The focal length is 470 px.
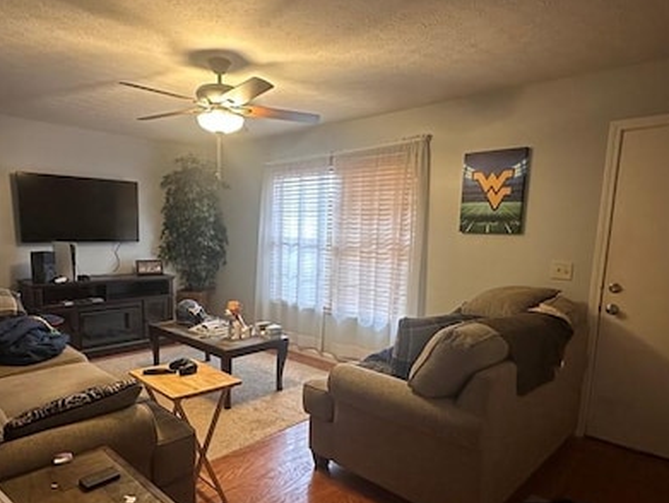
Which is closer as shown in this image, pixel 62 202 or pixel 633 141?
pixel 633 141

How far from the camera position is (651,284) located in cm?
280

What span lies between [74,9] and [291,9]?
3.17 feet

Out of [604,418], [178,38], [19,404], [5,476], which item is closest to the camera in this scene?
[5,476]

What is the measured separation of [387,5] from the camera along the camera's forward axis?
2.15 meters

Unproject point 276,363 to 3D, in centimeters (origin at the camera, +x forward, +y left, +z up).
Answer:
(377, 49, -93)

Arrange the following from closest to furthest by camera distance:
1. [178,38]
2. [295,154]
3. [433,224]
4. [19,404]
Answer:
1. [19,404]
2. [178,38]
3. [433,224]
4. [295,154]

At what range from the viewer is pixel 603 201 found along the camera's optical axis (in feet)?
9.75

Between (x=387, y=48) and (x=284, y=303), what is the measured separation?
9.46 ft

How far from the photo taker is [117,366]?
3934 millimetres

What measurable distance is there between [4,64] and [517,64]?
302 cm

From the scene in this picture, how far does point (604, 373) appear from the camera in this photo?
2.94 metres

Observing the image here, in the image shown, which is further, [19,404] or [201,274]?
[201,274]

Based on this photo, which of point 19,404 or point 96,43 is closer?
point 19,404

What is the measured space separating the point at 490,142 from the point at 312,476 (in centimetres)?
252

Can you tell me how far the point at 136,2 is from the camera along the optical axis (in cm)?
207

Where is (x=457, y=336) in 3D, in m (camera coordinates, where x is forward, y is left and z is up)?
(1.91, -0.49, -0.35)

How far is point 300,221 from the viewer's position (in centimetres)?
471

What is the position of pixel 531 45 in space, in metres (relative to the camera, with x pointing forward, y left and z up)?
(2.63, -0.99, 1.04)

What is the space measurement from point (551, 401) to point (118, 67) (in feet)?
10.1

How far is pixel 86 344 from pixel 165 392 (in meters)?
2.71

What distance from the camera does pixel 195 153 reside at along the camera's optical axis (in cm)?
544

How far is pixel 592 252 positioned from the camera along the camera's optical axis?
9.88 ft
